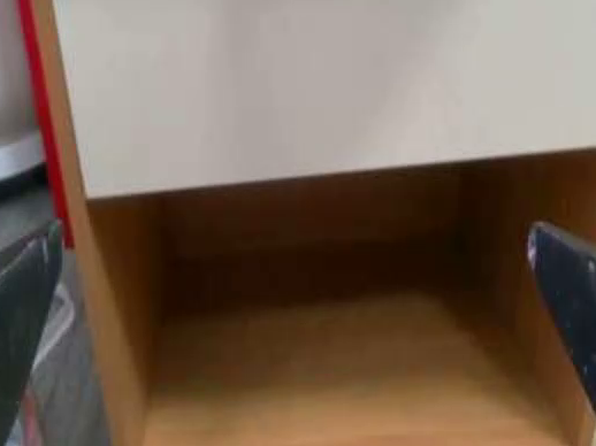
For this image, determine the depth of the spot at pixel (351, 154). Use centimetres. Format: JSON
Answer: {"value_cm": 36.6}
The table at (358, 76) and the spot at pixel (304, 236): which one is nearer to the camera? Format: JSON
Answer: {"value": "table at (358, 76)"}
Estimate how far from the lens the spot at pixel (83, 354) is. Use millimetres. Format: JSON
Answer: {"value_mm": 697}
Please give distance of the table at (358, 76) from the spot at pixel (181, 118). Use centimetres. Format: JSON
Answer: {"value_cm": 11.0}
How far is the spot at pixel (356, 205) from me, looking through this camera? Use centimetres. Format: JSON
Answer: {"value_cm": 73.7}
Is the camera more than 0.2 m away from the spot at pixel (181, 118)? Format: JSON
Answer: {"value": true}
